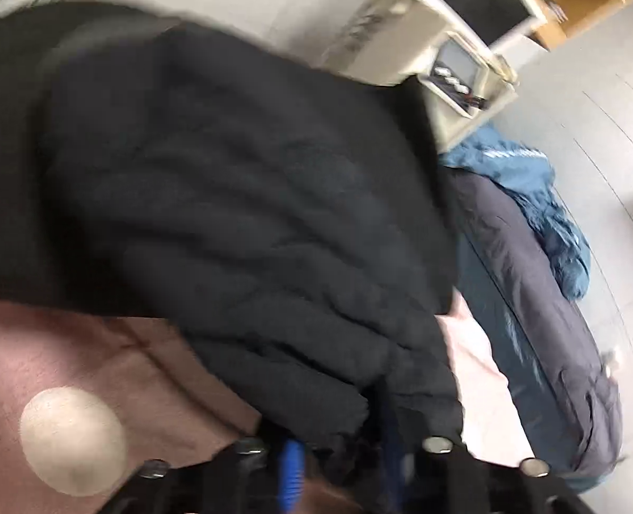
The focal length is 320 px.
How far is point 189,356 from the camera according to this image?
210 mm

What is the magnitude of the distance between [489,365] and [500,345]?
0.537 metres

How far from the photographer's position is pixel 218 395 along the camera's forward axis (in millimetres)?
205

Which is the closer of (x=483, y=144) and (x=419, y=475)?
(x=419, y=475)

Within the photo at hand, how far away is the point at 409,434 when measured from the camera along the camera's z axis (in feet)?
0.252

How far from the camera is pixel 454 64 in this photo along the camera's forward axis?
720 mm

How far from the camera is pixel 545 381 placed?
2.343ft

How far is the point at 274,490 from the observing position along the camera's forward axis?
0.064m

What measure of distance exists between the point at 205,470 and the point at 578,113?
229.9 centimetres

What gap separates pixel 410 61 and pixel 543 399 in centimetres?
99.6

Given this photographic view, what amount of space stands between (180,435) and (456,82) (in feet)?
3.131

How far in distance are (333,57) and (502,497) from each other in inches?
42.49

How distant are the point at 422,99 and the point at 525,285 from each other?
2.562 ft

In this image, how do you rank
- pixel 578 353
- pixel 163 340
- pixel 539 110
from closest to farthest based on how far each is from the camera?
pixel 163 340 < pixel 578 353 < pixel 539 110

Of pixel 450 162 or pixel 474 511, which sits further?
pixel 450 162

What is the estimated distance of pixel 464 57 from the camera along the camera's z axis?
2.390 ft

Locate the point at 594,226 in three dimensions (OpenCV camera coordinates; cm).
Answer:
(141.7, -22.0, 121.2)

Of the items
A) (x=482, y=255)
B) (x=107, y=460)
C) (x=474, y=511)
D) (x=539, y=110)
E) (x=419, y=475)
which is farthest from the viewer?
(x=539, y=110)

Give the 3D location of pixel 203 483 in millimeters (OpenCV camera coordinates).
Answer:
(-28, 51, 58)

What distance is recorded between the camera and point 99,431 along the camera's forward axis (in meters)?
0.145

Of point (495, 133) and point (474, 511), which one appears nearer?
point (474, 511)

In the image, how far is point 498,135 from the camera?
46.91 inches

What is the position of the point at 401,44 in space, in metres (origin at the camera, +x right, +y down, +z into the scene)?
(0.201, -0.561, 0.689)
